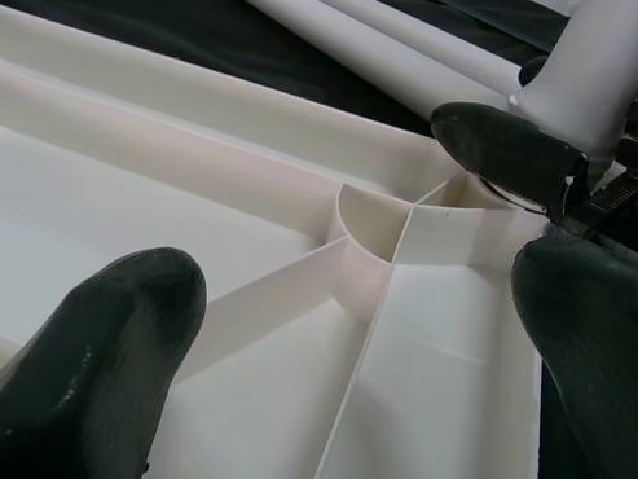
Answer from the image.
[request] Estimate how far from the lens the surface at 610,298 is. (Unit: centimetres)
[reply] Around 7.5 centimetres
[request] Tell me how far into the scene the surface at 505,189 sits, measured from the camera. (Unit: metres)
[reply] Around 0.211 metres
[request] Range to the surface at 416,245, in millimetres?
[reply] Around 215 millimetres
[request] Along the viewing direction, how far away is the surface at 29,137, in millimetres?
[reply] Around 248 millimetres
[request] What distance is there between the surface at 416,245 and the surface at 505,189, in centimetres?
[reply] Around 4.2 centimetres
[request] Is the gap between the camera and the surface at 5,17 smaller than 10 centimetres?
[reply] No
